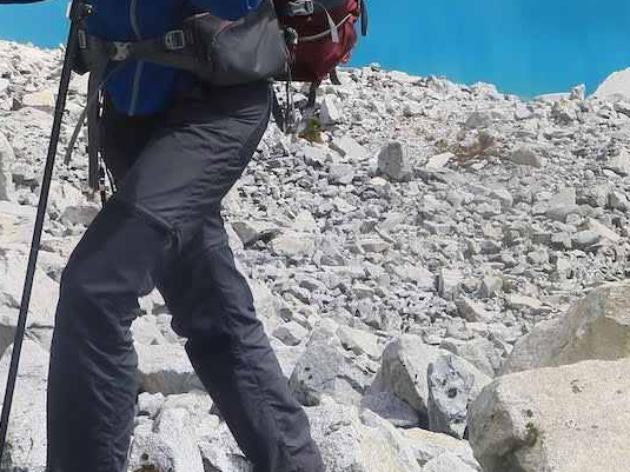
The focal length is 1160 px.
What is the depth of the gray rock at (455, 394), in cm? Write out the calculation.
Opposite edges: (465, 359), (432, 430)
Real size ~ 33.9 cm
Size in the image = sqrt((465 - 432)**2 + (430 - 359)**2) = 78 px
Depth = focal length * real size / size in the image = 1160 * 33.9 / 78 = 504.2 cm
